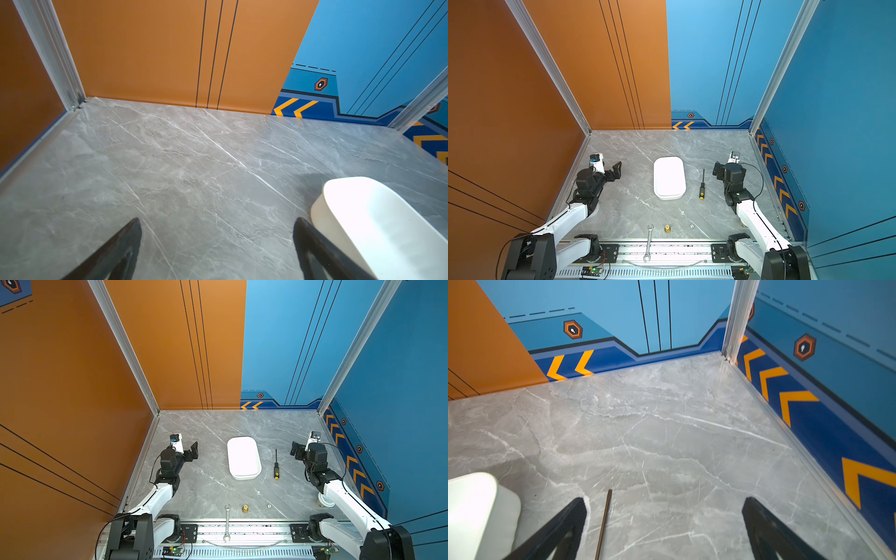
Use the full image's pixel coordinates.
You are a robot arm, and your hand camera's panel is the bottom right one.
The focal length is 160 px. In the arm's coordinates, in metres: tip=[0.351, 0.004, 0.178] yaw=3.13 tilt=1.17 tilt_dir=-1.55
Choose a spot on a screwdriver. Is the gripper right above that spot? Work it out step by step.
Screwdriver: pixel (604, 522)
Spot straight below the gripper: (675, 536)
Error right in the picture ≈ -0.105 m
Error up in the picture ≈ 0.016 m
Picture right, in the arm's axes = (cos(yaw), sin(yaw)) = (cos(3.13), sin(3.13)) = (-1.000, 0.012)
Picture up, in the arm's axes = (-sin(yaw), cos(yaw)) = (-0.012, -1.000)
Move = error right × picture right + error up × picture up = -0.105 × (-1.000, 0.012) + 0.016 × (-0.012, -1.000) = (0.105, -0.017) m
Target = tip + move = (0.351, 0.004) + (0.105, -0.017) = (0.456, -0.013) m
Distance to move = √(0.105² + (-0.017)²) = 0.106 m
Lined up (within 0.02 m)? 0.106 ≥ 0.02, so no
